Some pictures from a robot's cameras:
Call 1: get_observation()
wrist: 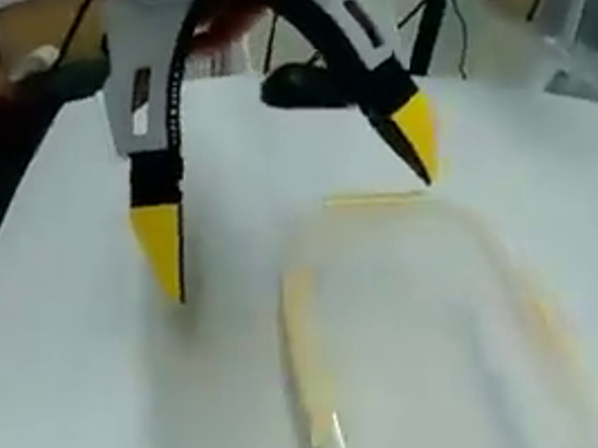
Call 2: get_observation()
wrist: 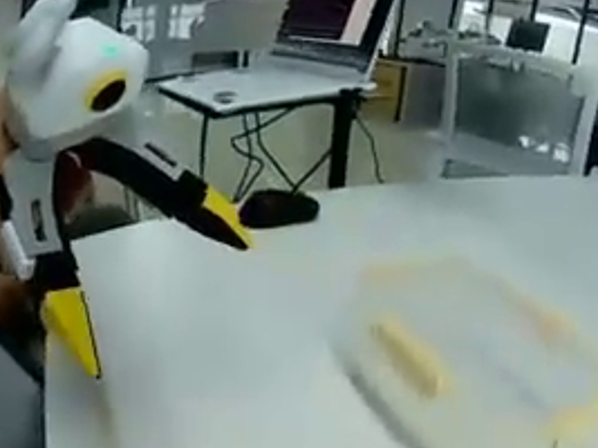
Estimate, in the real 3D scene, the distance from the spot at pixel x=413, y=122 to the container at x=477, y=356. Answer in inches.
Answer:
182.5in
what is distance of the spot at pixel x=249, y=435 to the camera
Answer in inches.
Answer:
11.2in
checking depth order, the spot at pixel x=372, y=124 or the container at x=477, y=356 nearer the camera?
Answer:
the container at x=477, y=356
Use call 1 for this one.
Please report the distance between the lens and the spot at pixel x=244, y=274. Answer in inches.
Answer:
12.0in
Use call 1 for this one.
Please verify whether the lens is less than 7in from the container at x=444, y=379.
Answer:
nope
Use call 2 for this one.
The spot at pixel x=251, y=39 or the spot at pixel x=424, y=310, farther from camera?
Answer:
the spot at pixel x=251, y=39
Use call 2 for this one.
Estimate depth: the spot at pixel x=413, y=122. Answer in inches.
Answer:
186.0in
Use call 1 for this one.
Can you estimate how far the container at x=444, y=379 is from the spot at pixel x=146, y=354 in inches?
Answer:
6.8in
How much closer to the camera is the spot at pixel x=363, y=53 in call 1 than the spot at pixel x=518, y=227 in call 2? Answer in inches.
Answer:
16.0in
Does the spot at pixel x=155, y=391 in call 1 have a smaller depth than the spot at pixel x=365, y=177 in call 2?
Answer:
yep
